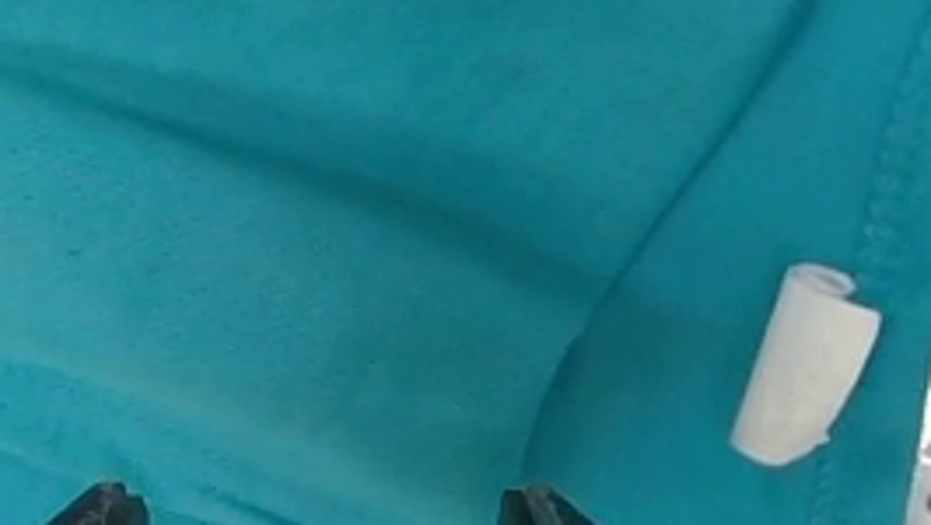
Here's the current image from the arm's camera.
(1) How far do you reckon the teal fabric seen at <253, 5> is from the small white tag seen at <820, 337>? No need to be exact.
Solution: Roughly 9 centimeters.
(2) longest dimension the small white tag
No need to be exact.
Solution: Roughly 3 centimeters.
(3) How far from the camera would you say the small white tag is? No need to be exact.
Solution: Roughly 19 centimeters.
